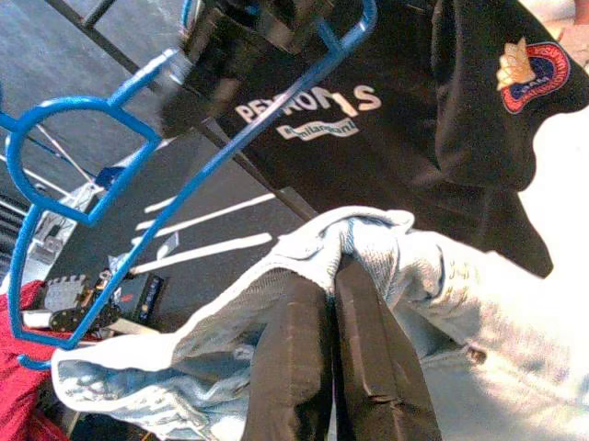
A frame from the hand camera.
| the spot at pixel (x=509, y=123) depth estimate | 37 centimetres |
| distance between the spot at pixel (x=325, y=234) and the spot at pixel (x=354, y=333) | 4 centimetres |
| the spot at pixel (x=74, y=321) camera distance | 101 centimetres |
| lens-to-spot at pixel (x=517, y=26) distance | 33 centimetres |
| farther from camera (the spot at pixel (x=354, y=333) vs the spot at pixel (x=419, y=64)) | The spot at pixel (x=419, y=64) |
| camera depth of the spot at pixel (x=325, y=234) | 11 centimetres |
